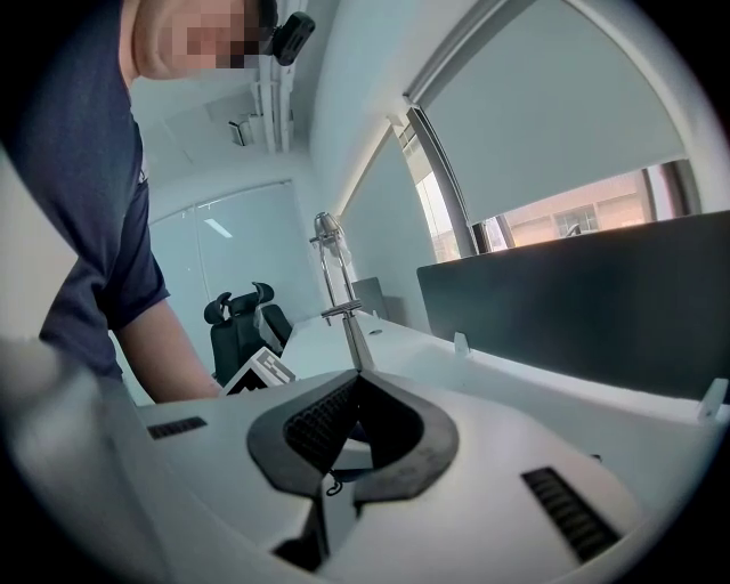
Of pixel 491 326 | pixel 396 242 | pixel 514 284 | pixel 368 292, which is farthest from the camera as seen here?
pixel 368 292

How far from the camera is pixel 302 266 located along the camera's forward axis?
1804 millimetres

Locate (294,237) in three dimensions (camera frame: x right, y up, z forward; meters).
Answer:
(-0.771, 0.573, 1.781)

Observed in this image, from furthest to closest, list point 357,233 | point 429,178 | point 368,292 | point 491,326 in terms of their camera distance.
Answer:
1. point 357,233
2. point 368,292
3. point 429,178
4. point 491,326

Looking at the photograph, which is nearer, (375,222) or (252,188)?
(375,222)

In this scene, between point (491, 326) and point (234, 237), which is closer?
point (491, 326)

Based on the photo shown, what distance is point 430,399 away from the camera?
6.9 centimetres

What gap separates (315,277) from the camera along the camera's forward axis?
1846 mm

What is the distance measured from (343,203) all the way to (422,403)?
172.5 cm

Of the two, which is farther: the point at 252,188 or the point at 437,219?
the point at 252,188

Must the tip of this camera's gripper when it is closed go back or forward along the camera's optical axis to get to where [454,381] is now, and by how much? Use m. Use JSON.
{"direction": "forward", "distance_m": 0.230}

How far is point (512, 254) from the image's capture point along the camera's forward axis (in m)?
0.25

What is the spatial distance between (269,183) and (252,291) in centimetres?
126.8

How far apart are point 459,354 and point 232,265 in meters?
2.08

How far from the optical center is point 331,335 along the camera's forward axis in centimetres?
95.8

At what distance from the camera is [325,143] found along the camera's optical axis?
3.895 ft

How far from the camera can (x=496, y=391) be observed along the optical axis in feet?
0.85

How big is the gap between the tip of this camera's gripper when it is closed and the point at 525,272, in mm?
319

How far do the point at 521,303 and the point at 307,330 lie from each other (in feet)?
4.27

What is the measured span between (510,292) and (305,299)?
1.79 meters

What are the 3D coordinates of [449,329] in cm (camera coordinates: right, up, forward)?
(24.6, -11.4, 46.0)

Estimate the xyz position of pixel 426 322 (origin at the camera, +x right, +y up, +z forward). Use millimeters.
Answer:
(314, -167, 846)

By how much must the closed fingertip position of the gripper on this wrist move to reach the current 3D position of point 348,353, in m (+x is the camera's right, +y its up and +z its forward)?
(-0.059, -0.203, 0.563)

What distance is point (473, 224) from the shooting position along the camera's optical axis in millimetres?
544

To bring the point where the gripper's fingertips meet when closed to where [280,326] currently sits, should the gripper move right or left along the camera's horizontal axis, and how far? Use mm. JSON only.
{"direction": "left", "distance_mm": 642}

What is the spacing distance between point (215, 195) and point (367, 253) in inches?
76.27

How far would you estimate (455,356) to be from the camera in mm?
428
